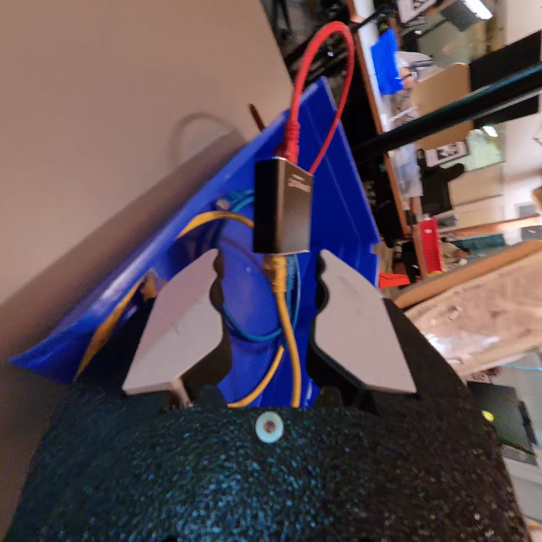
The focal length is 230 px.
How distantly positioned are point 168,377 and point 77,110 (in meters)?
0.184

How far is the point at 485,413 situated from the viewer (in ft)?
10.062

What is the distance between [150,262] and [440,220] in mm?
3788

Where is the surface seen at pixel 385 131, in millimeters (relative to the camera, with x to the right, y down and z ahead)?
(639, -781, 1273)

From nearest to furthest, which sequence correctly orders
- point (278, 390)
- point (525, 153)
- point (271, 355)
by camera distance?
point (278, 390), point (271, 355), point (525, 153)

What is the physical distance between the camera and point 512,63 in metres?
0.913

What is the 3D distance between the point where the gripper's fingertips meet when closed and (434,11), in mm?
1517

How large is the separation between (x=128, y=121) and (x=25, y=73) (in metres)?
0.053

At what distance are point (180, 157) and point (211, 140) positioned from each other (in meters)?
0.051

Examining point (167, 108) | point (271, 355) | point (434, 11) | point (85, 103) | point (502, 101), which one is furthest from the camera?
point (434, 11)

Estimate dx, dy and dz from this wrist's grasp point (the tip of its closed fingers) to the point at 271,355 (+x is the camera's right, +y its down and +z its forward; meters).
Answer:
(0.001, 0.108, 0.118)

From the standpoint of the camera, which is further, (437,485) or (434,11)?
(434,11)

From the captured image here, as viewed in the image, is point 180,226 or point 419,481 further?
point 180,226

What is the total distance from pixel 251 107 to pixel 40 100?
0.232 meters

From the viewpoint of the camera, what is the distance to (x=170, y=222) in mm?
89

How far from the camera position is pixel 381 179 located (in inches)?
60.30

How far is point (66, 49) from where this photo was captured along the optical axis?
0.146 metres

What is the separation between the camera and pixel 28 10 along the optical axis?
0.133 metres

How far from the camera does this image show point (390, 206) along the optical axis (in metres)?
1.584

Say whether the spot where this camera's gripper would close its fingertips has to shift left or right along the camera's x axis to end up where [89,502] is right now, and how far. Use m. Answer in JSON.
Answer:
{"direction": "left", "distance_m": 0.031}

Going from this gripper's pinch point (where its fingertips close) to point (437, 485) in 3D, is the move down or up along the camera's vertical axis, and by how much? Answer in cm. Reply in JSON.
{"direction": "down", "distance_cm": 5.0}

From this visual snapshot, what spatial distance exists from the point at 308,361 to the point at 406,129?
0.691 m

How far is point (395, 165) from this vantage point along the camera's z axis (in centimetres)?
144.2

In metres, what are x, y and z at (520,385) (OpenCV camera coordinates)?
(5.398, 2.472, 4.910)

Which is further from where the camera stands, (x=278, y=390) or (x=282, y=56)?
(x=282, y=56)

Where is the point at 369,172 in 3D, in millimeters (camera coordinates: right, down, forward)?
(672, -672, 1545)

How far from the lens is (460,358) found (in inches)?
18.98
